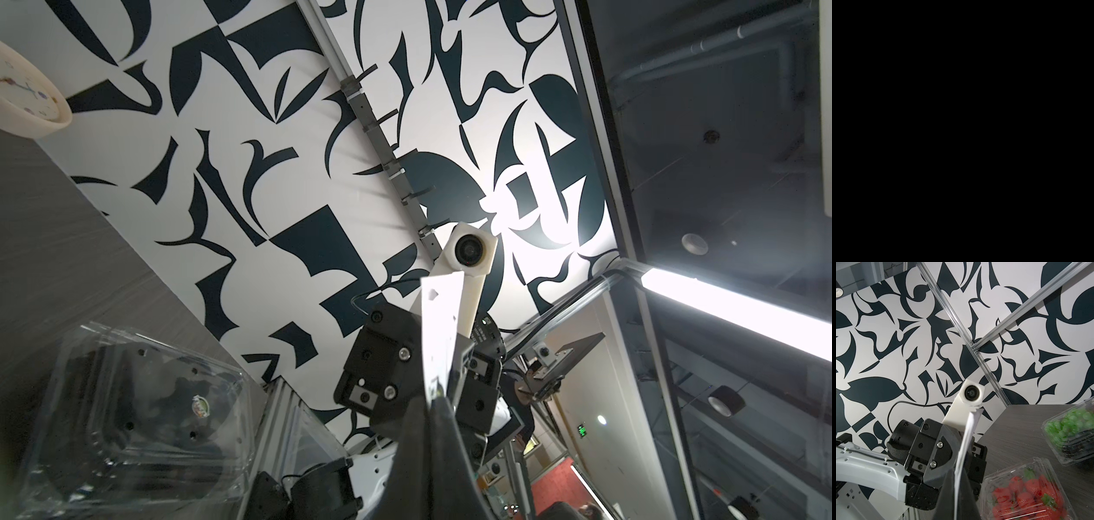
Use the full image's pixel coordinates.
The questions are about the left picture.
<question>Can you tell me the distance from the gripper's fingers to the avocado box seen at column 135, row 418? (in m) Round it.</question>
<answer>0.32m.</answer>
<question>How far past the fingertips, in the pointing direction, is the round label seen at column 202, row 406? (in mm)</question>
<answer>158mm.</answer>
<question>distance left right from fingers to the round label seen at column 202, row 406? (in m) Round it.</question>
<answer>I'd say 0.25m to the left.</answer>
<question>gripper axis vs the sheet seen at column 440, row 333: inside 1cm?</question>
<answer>no</answer>
